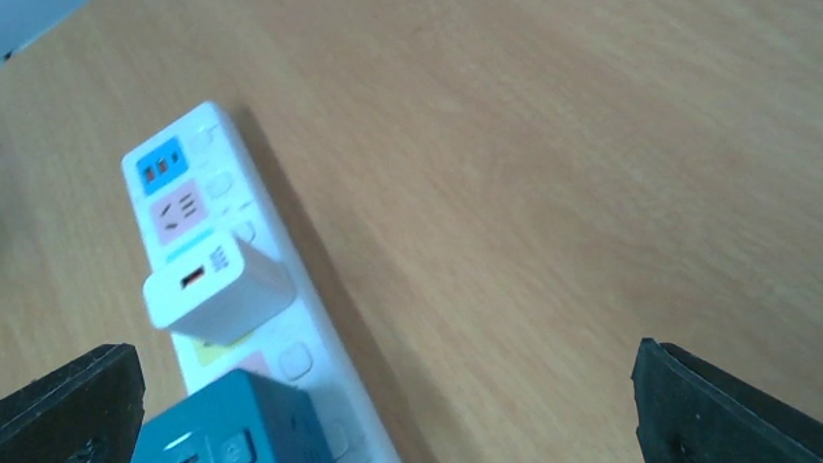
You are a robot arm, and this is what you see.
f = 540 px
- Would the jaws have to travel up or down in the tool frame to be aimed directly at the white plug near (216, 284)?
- Down.
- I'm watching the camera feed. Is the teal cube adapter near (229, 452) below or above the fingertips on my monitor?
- Below.
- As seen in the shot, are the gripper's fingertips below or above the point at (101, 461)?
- Above.
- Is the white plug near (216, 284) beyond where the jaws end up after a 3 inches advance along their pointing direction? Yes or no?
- Yes.
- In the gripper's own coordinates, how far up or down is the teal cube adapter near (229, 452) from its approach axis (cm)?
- Down 9.9 centimetres.
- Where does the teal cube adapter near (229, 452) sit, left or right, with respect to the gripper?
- Left.
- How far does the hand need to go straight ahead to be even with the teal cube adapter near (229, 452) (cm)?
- 5.8 centimetres.
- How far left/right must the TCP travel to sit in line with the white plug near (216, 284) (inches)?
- Left 3.0 inches.
